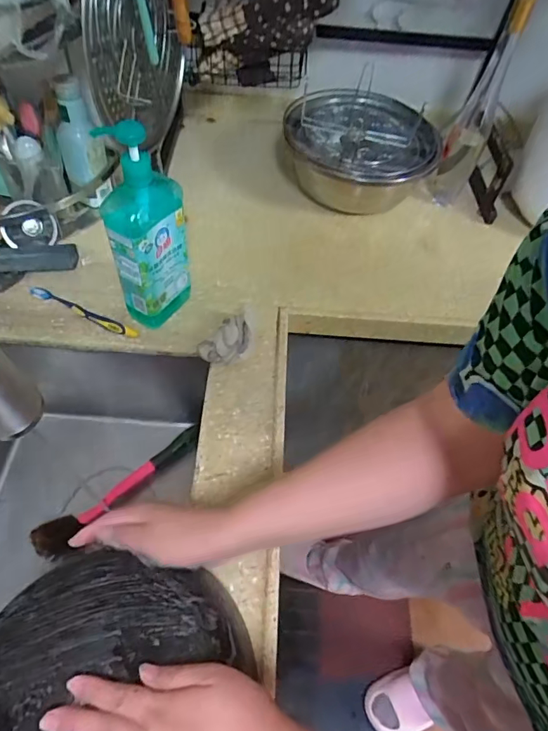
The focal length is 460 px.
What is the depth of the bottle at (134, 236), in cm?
59.9
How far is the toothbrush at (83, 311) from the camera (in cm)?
69.2
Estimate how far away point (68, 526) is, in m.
0.735
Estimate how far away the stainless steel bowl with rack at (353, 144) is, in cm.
87.6
